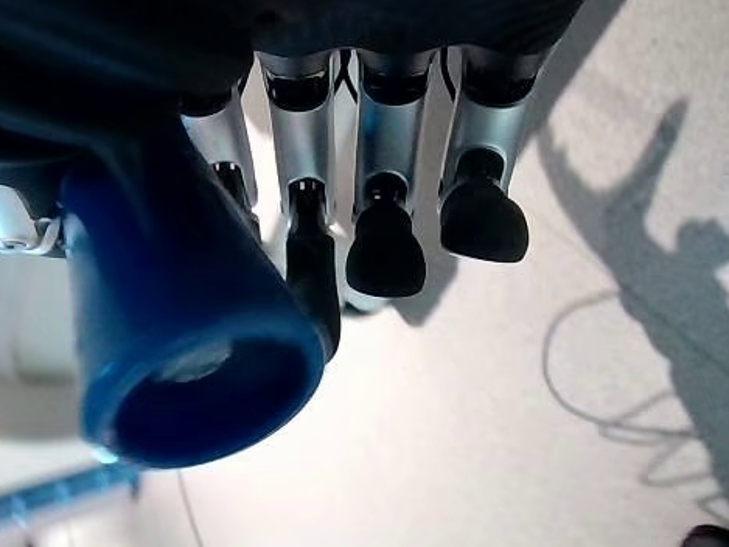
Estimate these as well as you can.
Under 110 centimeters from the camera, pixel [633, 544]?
Yes

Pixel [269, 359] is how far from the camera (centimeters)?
Around 7.1 centimeters

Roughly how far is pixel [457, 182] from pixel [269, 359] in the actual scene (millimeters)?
Around 82 millimeters

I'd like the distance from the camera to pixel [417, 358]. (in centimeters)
Around 59.6 centimeters

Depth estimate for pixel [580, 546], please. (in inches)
Around 20.0 inches

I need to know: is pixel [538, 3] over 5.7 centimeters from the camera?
Yes

